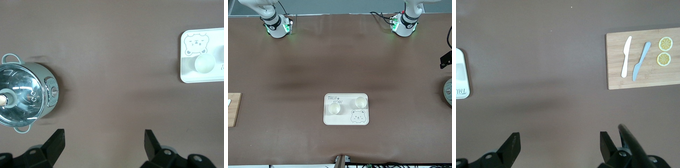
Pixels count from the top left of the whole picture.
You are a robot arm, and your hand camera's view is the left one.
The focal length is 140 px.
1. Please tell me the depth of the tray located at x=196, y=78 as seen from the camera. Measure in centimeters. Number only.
58.9
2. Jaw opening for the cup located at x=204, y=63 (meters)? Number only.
0.075
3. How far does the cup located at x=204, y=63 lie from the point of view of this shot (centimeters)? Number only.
50.1
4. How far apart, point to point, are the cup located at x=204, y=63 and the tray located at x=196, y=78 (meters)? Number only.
0.105
